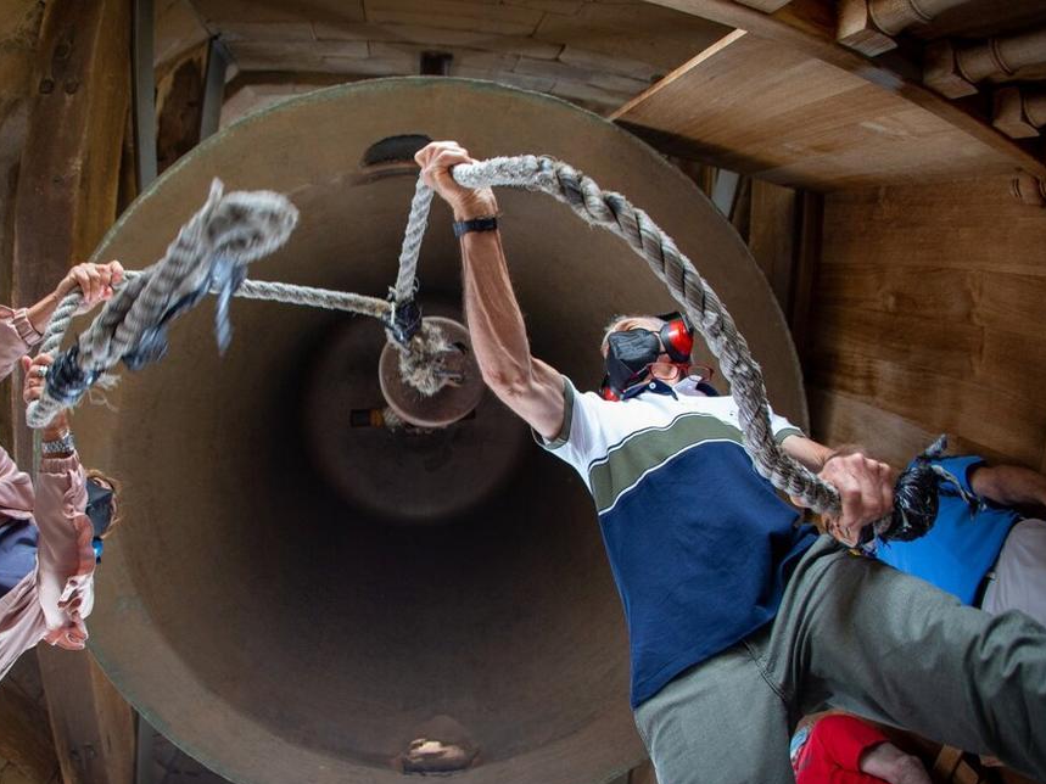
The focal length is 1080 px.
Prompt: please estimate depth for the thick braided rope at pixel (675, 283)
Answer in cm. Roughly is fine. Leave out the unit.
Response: 153

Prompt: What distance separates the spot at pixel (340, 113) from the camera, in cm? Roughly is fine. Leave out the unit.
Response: 235

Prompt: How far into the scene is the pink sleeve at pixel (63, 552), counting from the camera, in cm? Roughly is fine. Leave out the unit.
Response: 202

